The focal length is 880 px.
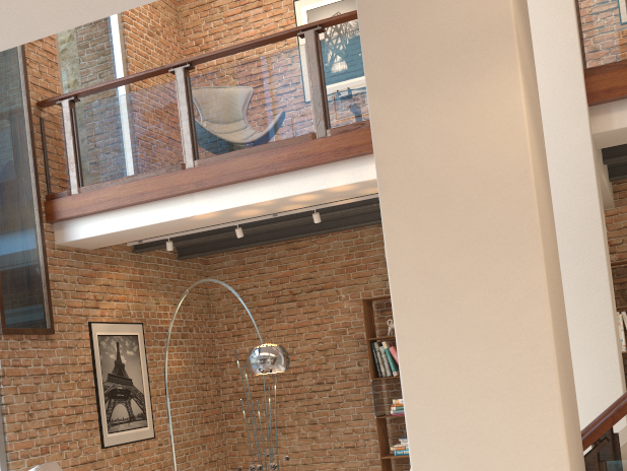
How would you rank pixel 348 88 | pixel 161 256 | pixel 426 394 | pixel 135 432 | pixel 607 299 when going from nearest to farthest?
pixel 426 394 → pixel 607 299 → pixel 348 88 → pixel 135 432 → pixel 161 256

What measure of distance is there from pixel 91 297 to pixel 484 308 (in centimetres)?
621

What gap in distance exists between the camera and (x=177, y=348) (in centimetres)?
950

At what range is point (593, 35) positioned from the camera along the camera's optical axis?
20.8ft

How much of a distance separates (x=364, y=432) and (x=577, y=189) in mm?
4416

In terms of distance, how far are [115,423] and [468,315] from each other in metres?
6.21

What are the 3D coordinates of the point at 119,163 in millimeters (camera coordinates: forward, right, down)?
(7645, -1667, -607)

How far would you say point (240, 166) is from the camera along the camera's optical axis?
713 centimetres

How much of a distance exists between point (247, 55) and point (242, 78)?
3.42 metres

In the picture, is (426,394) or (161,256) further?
(161,256)

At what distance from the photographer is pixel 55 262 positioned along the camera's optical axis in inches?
306

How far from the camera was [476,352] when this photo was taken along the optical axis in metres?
2.55

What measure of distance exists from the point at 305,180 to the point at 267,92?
0.78 m

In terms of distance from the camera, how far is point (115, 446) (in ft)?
26.4

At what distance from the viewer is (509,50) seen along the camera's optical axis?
8.57ft

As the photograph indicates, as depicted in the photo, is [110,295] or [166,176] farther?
[110,295]

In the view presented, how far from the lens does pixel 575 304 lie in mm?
6055

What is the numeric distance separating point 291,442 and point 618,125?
529 cm

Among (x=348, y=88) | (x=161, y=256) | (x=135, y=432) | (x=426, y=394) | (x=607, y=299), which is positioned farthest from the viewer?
(x=161, y=256)

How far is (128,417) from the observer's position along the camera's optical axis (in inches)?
329

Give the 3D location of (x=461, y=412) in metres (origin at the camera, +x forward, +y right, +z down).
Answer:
(2.54, 0.43, 0.51)

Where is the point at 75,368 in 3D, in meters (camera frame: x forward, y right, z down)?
(7.76, -2.13, 1.19)

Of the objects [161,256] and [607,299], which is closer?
[607,299]
